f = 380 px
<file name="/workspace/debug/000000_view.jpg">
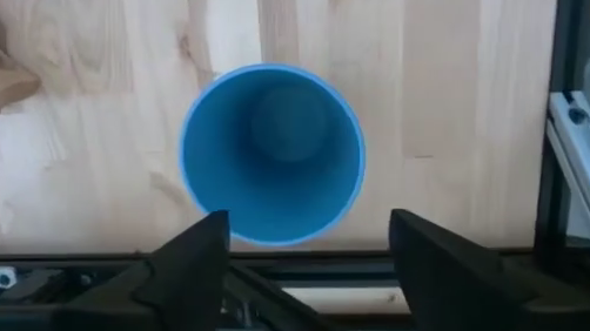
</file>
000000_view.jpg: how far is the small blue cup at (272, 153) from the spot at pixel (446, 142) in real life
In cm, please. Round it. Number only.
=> 12
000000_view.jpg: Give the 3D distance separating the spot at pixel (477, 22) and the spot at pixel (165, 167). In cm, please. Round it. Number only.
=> 23
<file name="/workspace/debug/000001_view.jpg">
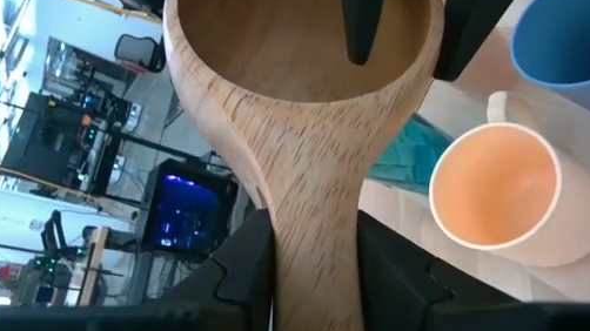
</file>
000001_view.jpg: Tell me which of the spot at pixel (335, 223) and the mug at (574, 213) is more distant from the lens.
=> mug at (574, 213)
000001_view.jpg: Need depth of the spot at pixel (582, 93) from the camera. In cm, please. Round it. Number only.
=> 22
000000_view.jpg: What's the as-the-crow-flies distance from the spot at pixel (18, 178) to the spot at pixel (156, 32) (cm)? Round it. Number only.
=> 16
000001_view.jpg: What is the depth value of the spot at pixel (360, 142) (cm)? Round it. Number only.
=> 10
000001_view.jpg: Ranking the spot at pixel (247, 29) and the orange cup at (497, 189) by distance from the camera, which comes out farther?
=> orange cup at (497, 189)
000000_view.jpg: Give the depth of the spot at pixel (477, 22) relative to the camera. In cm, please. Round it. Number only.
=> 24
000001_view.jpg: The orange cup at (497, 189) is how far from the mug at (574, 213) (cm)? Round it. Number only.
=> 7
